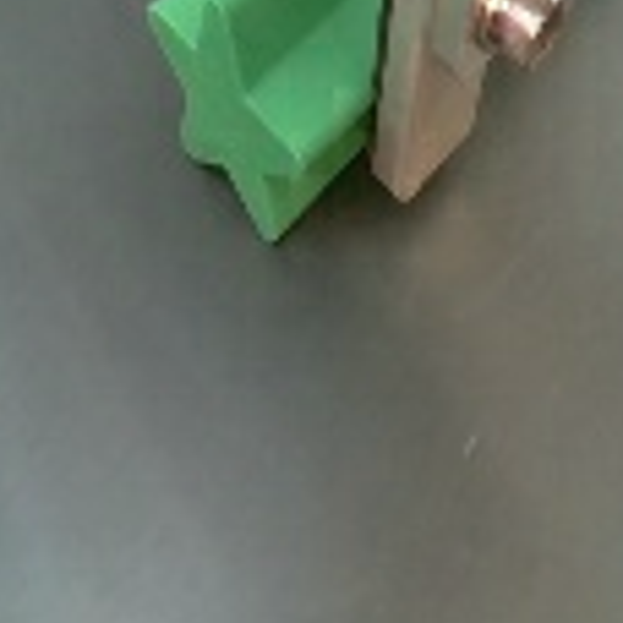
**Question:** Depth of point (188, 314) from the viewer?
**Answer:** 134 mm

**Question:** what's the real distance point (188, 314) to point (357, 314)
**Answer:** 27 mm

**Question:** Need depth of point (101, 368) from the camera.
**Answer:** 130 mm

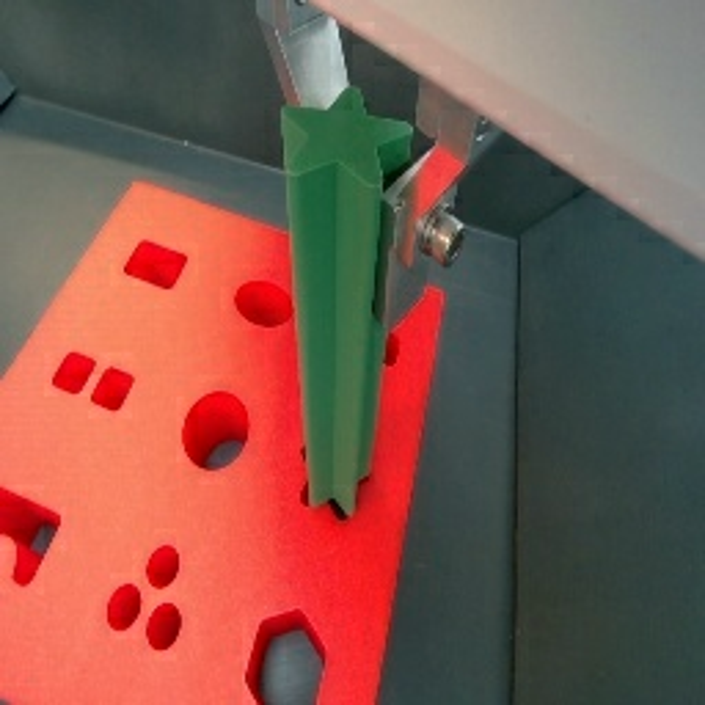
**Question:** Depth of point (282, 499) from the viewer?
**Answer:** 220 mm

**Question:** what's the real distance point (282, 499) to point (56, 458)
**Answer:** 118 mm

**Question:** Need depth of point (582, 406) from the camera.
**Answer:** 271 mm

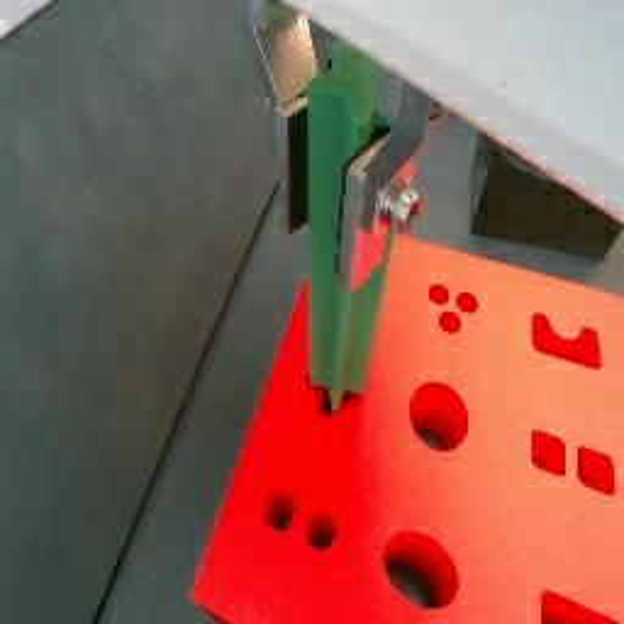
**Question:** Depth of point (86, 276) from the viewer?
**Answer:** 265 mm

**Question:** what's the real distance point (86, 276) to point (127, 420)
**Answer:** 81 mm

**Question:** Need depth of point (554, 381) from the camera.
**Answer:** 241 mm

